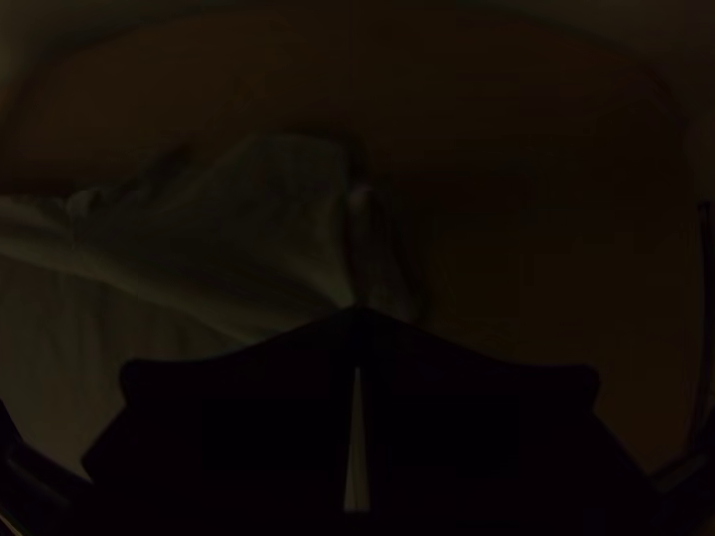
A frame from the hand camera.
Query: Determine whether the cloth at [213, 239] is located at a distance greater than 8 centimetres from the camera. Return a boolean.
Result: true
Query: Determine whether the point at [463, 46] is located at a distance greater than 10 centimetres from the camera. Return a boolean.
Result: true
Query: Determine whether the point at [345, 239] is located at a distance greater than 9 centimetres from the camera. Return a boolean.
Result: true
Query: Determine whether the point at [598, 261] is located at a distance greater than 8.2 centimetres from the camera. Return a boolean.
Result: true
Query: Determine whether the point at [647, 249] is located at a distance greater than 10 centimetres from the camera. Return a boolean.
Result: true
Query: Determine whether the point at [516, 324] is located at a distance greater than 10 centimetres from the camera. Return a boolean.
Result: true
Query: I'm checking: the point at [639, 146] further than 9 centimetres from the camera? Return a boolean.
Result: true
Query: How far is the cloth at [213, 239] to the point at [516, 324]? I need it in cm.
Result: approximately 18.8 centimetres
